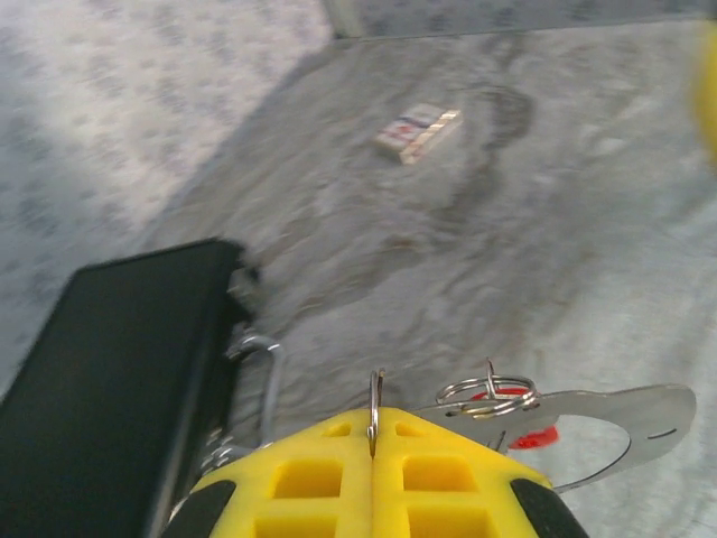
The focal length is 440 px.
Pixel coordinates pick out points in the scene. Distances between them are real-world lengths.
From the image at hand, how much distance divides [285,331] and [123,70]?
404 millimetres

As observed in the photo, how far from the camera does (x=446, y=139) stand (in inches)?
19.88

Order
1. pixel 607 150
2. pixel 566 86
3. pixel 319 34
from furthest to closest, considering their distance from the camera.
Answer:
pixel 319 34 > pixel 566 86 > pixel 607 150

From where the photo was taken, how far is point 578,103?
0.470 metres

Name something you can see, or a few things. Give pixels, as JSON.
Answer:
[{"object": "silver key", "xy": [629, 420]}, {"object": "red key", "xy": [536, 439]}, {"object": "keyring", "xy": [375, 392]}, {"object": "small split ring", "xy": [492, 391]}]

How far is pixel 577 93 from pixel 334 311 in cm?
35.8

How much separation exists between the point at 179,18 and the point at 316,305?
0.458 m

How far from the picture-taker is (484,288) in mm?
369

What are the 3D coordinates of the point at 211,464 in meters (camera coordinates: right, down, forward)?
(-0.111, 0.141, 0.317)

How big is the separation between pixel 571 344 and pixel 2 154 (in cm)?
58.1

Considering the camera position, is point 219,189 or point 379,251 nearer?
point 379,251

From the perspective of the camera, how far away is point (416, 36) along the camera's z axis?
0.684m

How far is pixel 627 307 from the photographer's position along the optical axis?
31.9cm

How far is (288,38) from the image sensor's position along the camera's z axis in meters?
0.748

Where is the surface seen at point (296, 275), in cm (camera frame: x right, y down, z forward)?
(-6.9, 0.6, 44.9)

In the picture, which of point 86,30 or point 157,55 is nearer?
point 86,30

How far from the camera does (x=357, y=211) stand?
1.569 feet

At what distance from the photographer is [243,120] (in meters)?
0.697
